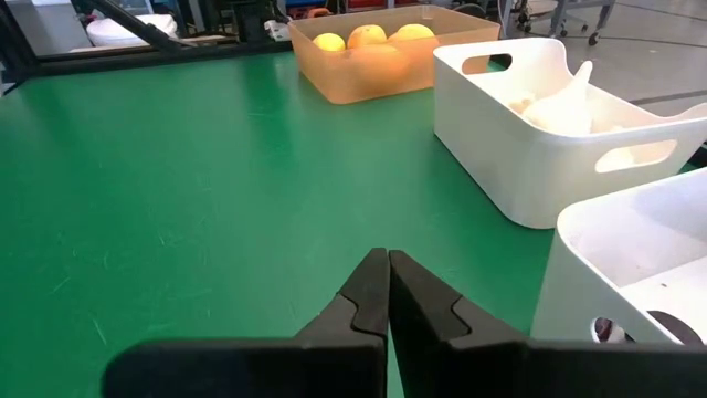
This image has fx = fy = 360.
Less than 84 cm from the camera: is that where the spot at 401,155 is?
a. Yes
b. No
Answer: a
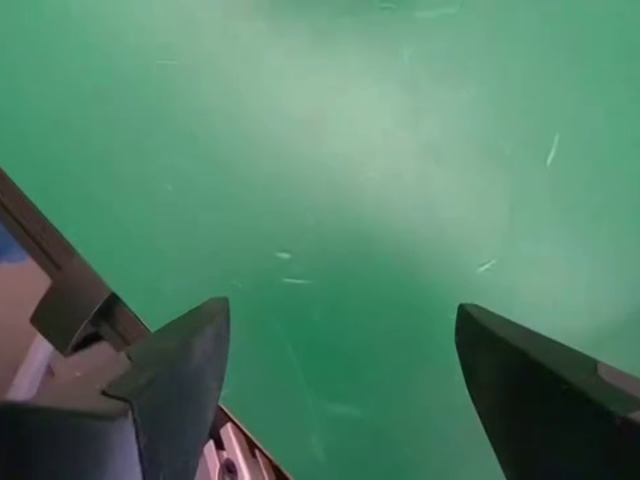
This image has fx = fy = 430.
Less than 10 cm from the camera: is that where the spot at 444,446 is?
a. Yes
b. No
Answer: b
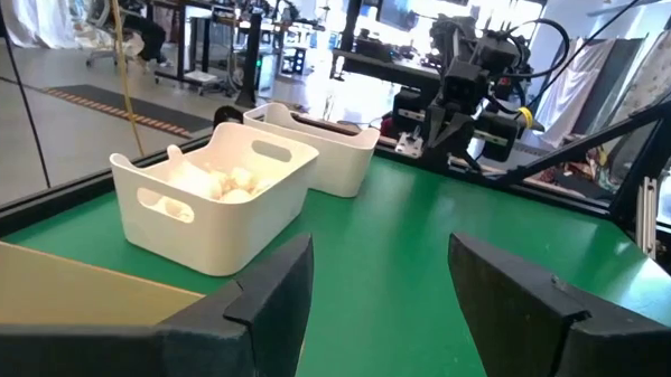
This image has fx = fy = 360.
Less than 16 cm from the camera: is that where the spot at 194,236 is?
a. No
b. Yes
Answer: a
